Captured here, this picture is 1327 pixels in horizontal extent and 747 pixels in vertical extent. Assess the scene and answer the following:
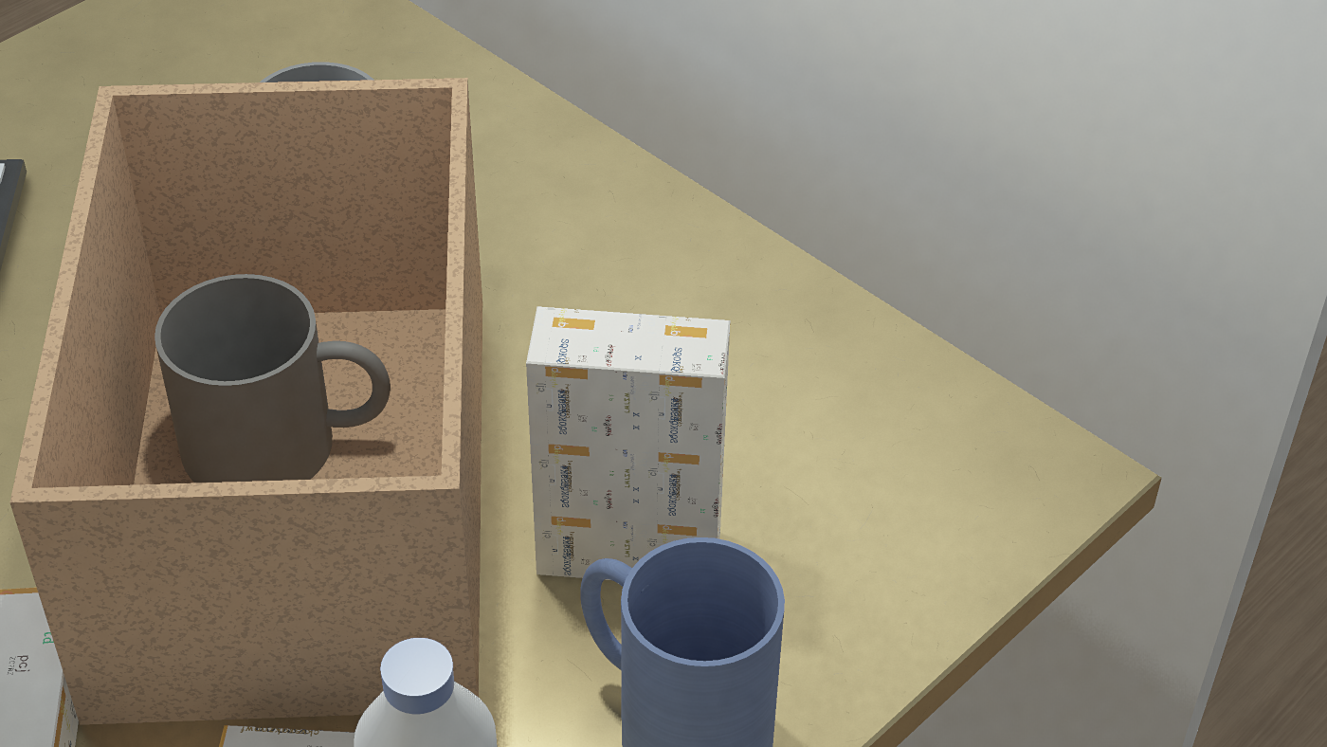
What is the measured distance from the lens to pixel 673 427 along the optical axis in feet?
3.454

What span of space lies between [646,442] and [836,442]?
18.7 centimetres

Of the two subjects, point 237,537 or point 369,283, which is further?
point 369,283

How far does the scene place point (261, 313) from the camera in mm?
1187

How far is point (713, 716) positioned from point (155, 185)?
459 millimetres

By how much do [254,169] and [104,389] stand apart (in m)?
0.161

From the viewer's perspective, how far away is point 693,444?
1060mm

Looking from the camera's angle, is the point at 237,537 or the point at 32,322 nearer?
the point at 237,537

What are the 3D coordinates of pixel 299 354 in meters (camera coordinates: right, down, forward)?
(-0.192, -0.010, 1.128)

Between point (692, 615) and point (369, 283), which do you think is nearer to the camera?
point (692, 615)

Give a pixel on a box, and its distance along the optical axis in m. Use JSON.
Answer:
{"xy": [624, 433], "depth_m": 1.059}

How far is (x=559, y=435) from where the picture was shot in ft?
3.494

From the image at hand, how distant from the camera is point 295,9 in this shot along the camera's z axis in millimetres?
1499

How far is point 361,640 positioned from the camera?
103.8 centimetres

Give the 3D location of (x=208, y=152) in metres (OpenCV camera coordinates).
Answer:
(-0.253, -0.123, 1.189)

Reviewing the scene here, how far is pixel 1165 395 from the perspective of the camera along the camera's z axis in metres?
1.361

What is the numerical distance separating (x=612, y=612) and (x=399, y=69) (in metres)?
0.489

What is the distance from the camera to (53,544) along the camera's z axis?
3.200 feet
